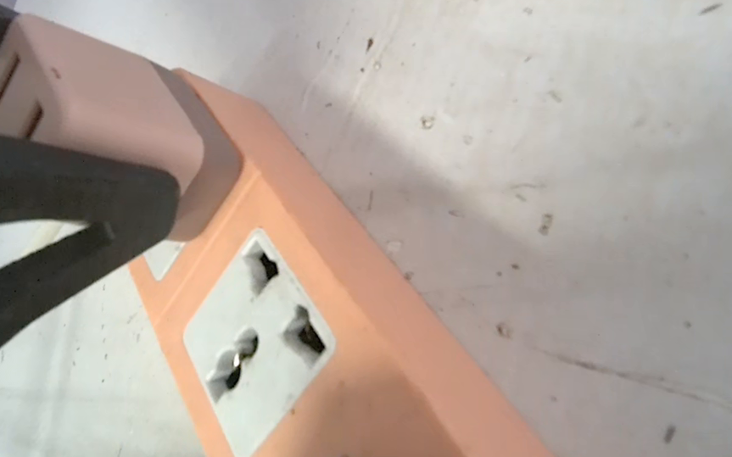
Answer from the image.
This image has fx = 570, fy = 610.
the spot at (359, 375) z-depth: 0.104 m
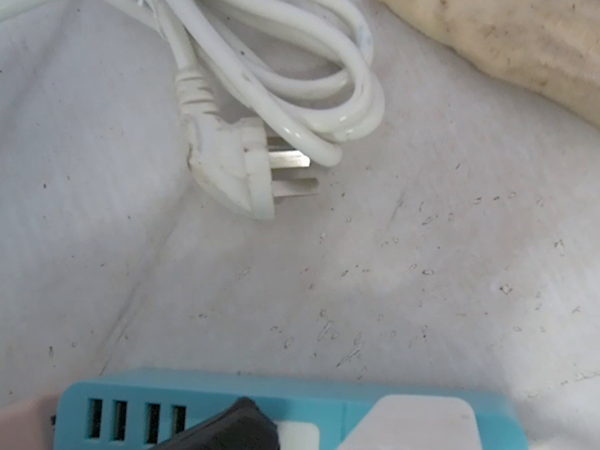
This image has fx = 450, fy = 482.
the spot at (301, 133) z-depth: 0.159 m
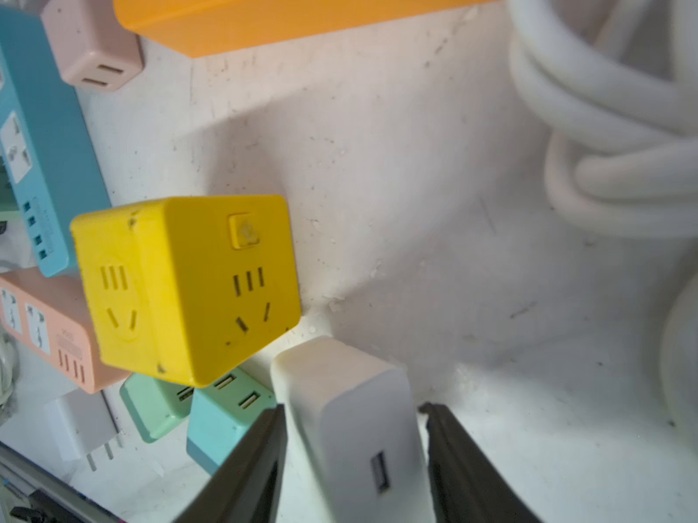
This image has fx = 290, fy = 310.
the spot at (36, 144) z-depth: 0.177 m
